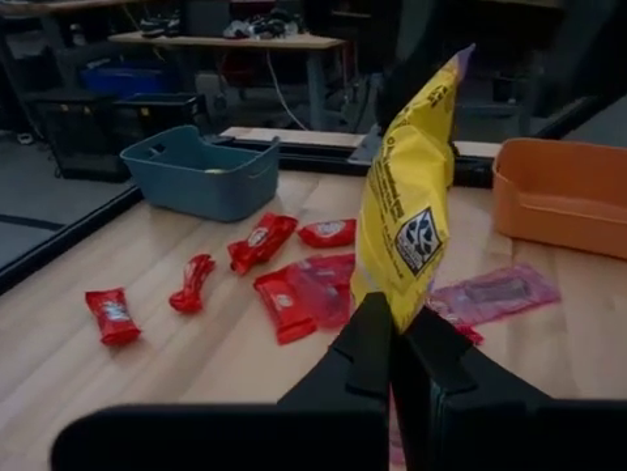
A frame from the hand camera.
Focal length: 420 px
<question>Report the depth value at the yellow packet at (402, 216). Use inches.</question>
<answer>3.4 in.</answer>
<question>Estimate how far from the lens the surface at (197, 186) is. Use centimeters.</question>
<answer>54.6 cm.</answer>
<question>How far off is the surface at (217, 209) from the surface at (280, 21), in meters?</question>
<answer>2.362 m.</answer>
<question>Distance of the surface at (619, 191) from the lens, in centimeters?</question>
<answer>50.0 cm.</answer>
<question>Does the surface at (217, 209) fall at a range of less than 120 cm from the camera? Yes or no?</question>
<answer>Yes.</answer>
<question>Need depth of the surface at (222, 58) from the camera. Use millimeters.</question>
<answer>3606 mm.</answer>
